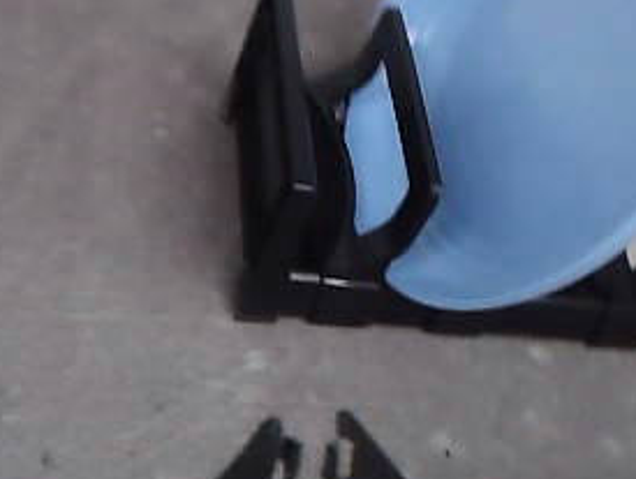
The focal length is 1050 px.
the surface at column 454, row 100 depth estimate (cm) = 45.3
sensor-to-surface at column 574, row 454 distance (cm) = 41.9
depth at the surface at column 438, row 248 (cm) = 41.9
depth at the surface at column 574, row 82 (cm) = 39.9
